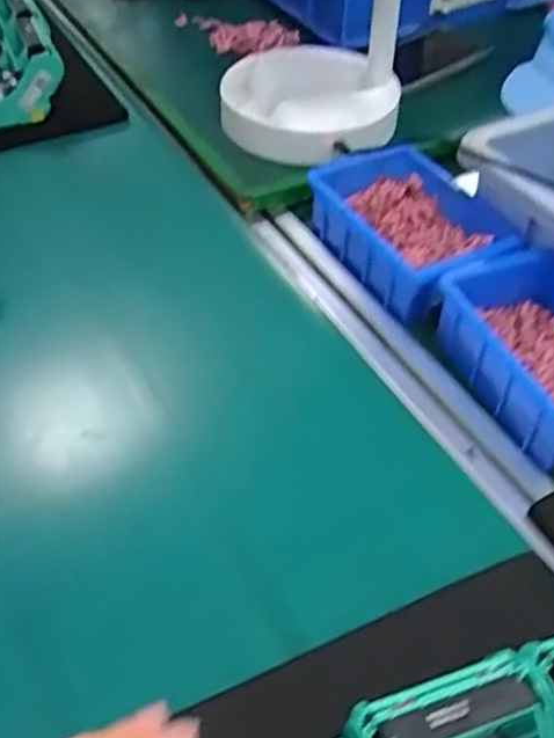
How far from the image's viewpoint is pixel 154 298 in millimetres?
907

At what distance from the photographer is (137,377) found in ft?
3.251

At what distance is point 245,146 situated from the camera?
0.664 meters

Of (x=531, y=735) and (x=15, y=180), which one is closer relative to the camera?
(x=531, y=735)

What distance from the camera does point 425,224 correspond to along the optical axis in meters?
0.578

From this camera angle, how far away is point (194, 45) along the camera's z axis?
785 mm

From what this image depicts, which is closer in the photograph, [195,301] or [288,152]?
[288,152]

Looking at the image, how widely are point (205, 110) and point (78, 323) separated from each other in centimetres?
31.8

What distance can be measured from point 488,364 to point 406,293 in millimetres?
86

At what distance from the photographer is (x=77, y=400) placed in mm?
1003

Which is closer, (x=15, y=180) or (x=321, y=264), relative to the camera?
(x=321, y=264)

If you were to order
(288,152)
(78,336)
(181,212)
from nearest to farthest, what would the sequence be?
(288,152) → (181,212) → (78,336)

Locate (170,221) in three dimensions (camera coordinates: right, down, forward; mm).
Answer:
(-118, -163, 815)

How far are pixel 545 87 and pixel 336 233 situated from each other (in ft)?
0.842

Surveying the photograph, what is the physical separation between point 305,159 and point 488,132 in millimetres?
151

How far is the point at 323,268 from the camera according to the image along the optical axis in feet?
1.860

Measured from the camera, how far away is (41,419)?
3.324 feet

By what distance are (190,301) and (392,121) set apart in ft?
1.238

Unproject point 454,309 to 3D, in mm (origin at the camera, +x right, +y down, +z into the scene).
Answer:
(116, -38, 486)

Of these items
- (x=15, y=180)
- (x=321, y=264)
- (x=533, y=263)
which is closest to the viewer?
(x=533, y=263)

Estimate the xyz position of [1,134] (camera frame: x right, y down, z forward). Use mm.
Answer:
(-249, -212, 663)

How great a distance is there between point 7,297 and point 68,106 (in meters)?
0.222

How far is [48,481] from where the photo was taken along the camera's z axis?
106.3 cm
